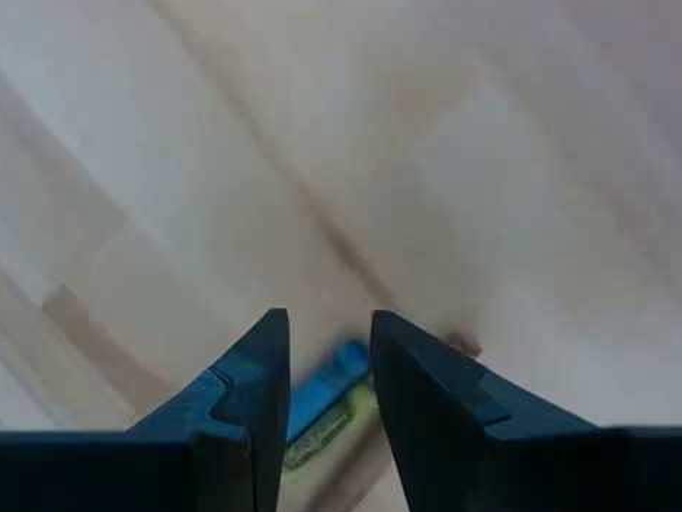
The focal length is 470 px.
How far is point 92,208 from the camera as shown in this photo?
131 millimetres

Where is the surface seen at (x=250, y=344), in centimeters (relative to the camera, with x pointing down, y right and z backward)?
(1.6, -1.6, -8.4)

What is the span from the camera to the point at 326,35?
0.112m

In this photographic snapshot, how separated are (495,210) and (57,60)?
0.395 feet

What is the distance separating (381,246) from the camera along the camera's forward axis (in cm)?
12.6

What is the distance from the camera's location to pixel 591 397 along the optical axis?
5.21 inches

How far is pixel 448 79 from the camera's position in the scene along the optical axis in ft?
0.368

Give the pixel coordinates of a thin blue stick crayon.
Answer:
(322, 381)

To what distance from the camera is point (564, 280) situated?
0.124 meters

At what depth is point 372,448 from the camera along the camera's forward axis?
0.144 meters

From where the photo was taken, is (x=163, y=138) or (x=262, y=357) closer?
(x=262, y=357)

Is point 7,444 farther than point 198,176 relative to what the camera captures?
No

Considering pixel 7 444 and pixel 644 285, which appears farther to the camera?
pixel 644 285

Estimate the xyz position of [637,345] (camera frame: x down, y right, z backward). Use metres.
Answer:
(0.023, 0.074, -0.127)

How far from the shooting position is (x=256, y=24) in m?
0.112

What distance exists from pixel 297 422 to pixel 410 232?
0.064 metres

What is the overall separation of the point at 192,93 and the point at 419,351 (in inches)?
3.35

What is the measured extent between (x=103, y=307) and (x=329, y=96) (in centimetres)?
9.3
